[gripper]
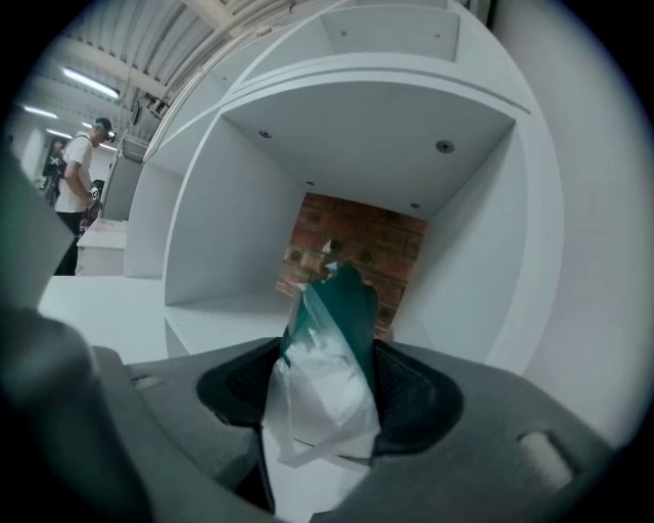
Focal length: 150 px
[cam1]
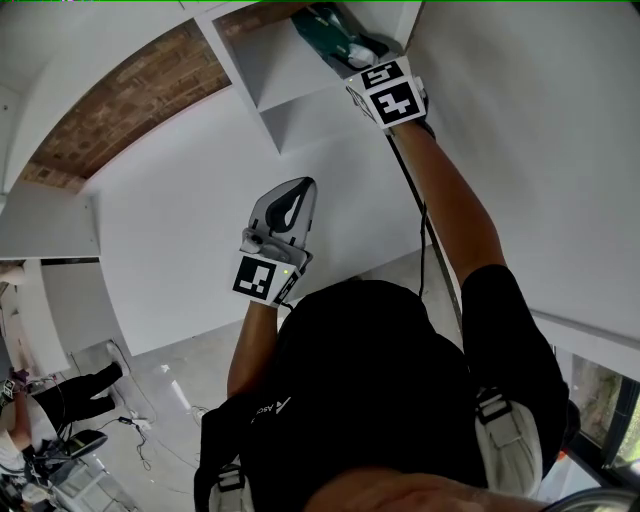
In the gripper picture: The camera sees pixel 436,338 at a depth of 113 millimetres.
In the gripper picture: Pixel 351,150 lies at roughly 144 millimetres from the camera.
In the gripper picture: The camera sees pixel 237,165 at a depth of 162 millimetres.
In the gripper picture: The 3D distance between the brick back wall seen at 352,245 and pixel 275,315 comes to 248 millimetres.
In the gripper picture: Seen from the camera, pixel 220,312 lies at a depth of 182 millimetres.
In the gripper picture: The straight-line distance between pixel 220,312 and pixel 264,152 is 234 millimetres.
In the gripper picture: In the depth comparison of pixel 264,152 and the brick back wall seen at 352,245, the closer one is pixel 264,152.
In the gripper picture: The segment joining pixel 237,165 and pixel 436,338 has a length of 290 millimetres.
